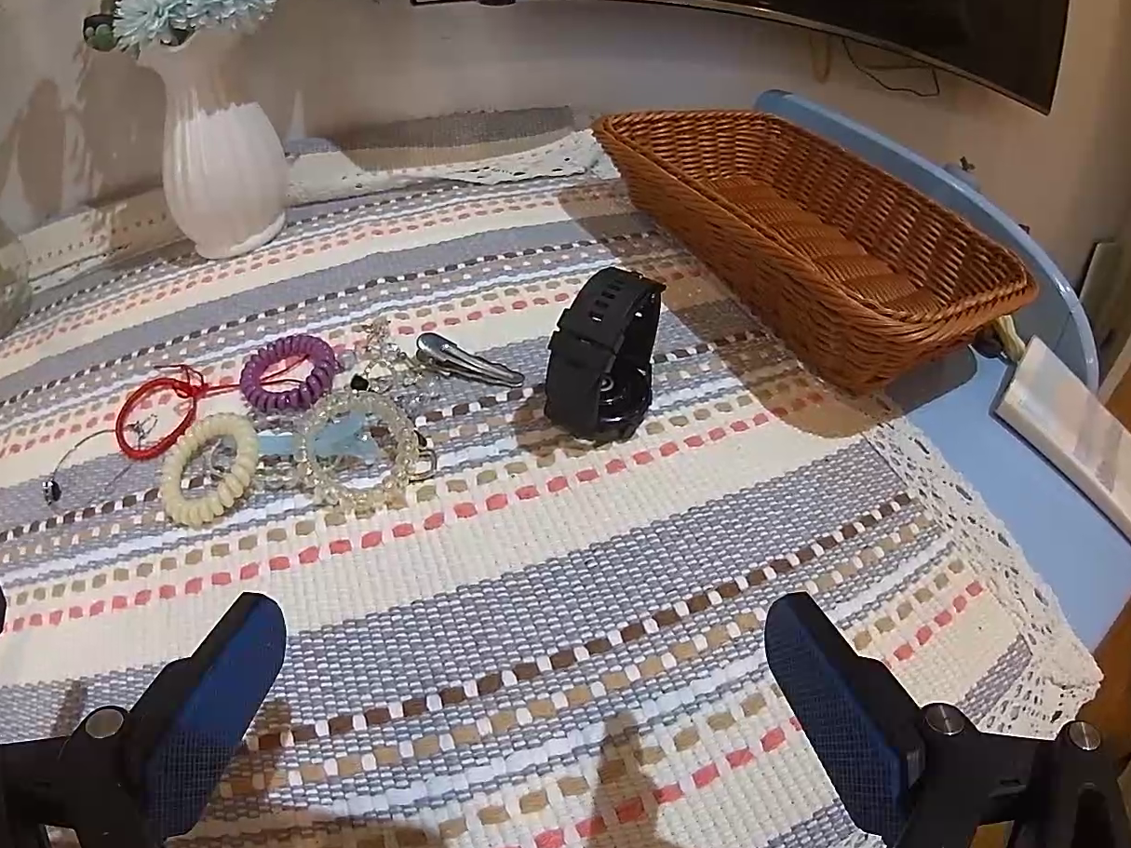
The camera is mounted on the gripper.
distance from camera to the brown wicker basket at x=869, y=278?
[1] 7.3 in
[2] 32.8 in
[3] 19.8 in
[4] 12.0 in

[4]

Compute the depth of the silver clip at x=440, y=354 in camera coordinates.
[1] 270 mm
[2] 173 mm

[1]

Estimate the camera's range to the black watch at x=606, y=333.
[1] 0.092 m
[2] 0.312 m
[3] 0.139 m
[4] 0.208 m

[4]

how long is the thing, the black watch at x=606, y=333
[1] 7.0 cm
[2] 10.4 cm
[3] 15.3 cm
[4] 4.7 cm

[1]

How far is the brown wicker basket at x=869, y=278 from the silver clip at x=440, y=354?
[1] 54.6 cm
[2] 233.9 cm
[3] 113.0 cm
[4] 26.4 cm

[4]

